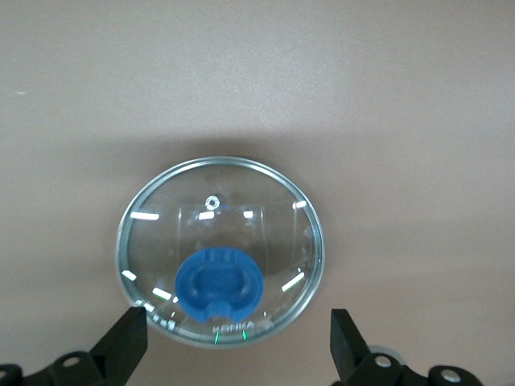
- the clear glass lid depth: 0.214 m.
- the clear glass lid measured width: 0.173 m.
